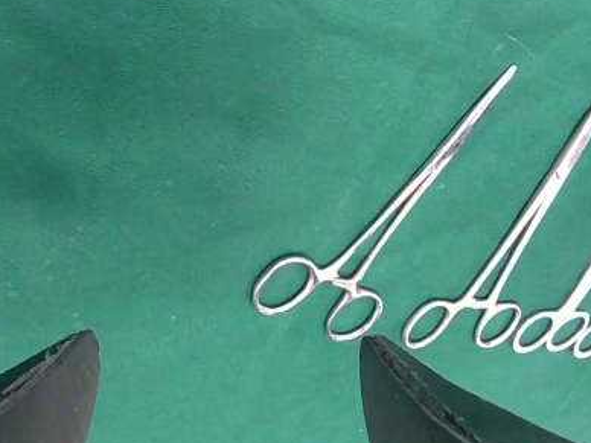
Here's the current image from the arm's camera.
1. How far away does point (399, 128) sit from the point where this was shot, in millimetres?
216 mm, roughly.
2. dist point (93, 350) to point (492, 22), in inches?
roughly 6.4 in
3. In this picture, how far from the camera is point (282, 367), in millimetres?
261 mm from the camera.
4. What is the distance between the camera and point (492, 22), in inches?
I'd say 8.2 in.
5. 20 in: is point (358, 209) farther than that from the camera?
No
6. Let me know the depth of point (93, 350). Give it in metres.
It's 0.141 m away.
